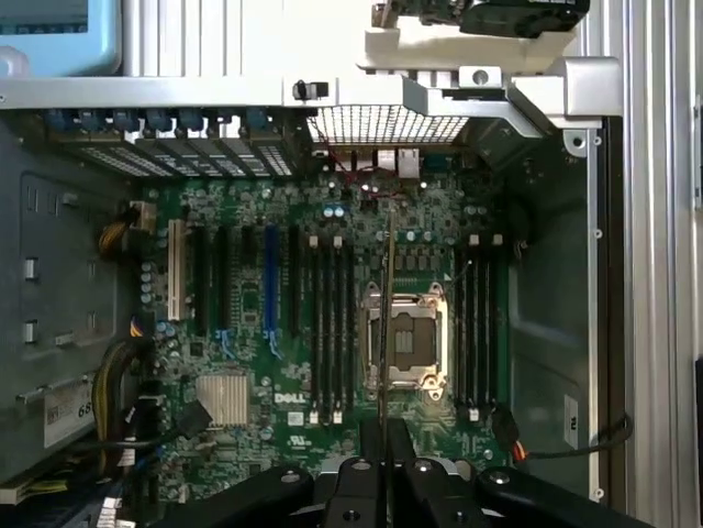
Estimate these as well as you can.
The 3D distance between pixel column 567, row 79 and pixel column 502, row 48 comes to 0.188 m.
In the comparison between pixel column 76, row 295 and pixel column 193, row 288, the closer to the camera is pixel column 76, row 295.
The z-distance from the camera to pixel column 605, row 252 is 0.232 m.
